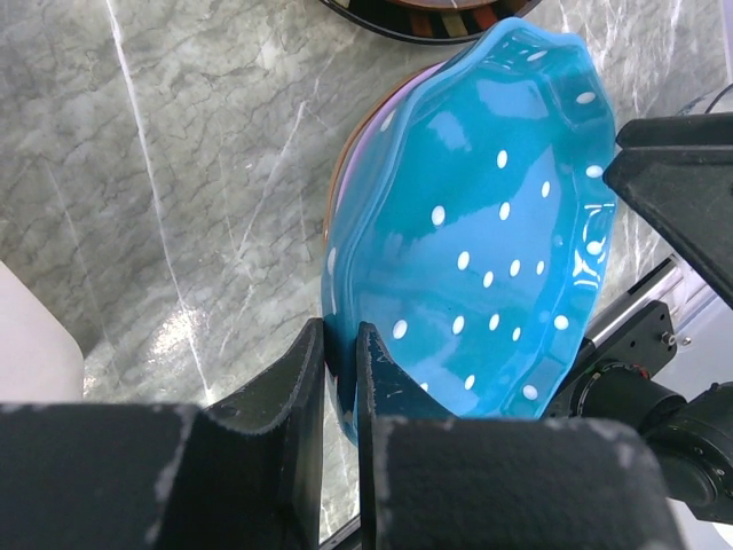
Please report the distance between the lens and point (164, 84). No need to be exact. 0.22 m
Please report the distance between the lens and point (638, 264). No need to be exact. 0.39 m
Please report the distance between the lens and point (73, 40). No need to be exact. 0.20 m
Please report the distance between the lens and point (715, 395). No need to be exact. 0.31 m
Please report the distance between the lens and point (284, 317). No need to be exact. 0.27 m
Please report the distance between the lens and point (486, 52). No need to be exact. 0.14 m
